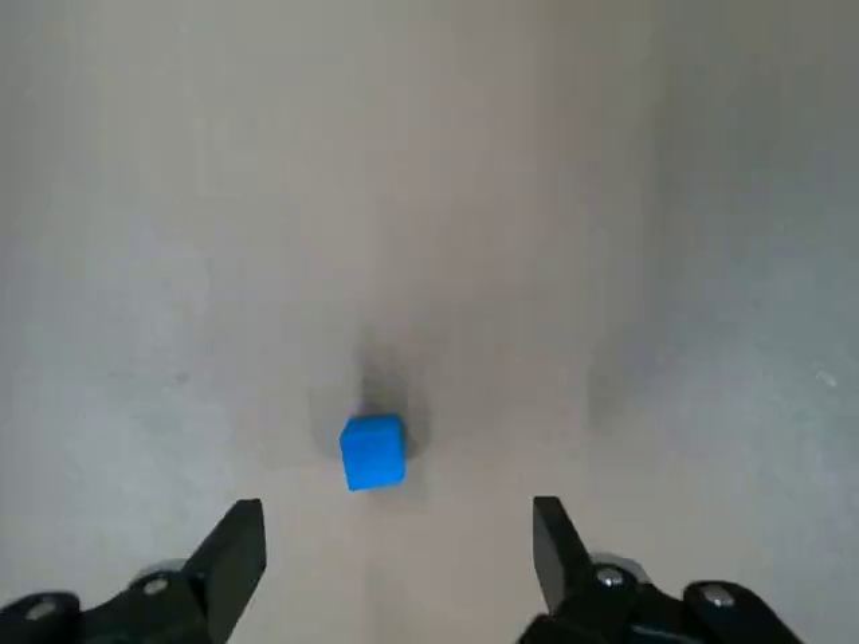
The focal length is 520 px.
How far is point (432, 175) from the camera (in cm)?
18.7
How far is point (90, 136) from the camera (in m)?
0.181
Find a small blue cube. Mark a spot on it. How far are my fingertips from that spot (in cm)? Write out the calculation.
Where the fingertips would meet: at (402, 506), depth: about 15.6 cm
Small blue cube: at (371, 439), depth: about 17.2 cm
Ahead = object depth - fingertip depth = 17.2 - 15.6 = 1.6 cm
Right of the fingertips: about -1.1 cm
Down from the fingertips: about -1.7 cm
Total distance = sqrt(ahead^2 + right^2 + down^2) = sqrt(1.6^2 + (-1.1)^2 + (-1.7)^2) = 2.6 cm
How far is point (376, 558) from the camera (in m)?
0.201
